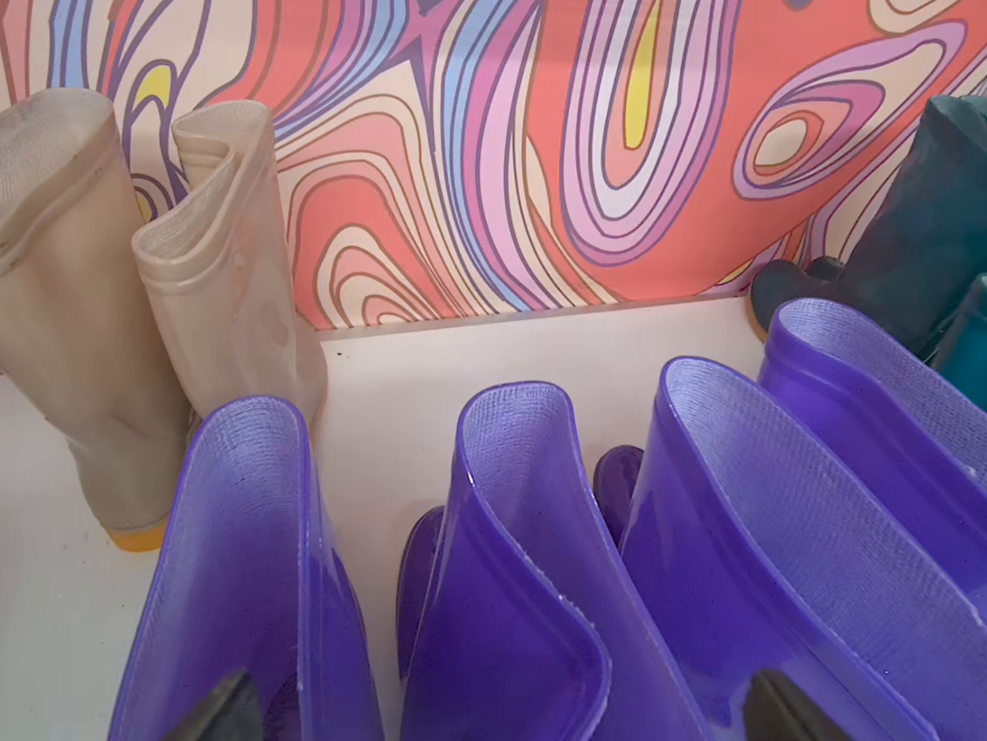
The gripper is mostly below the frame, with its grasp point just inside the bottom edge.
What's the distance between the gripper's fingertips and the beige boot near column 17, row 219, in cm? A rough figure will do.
30cm.

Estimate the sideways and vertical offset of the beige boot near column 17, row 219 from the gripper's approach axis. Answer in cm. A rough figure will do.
22cm to the left; 3cm up.

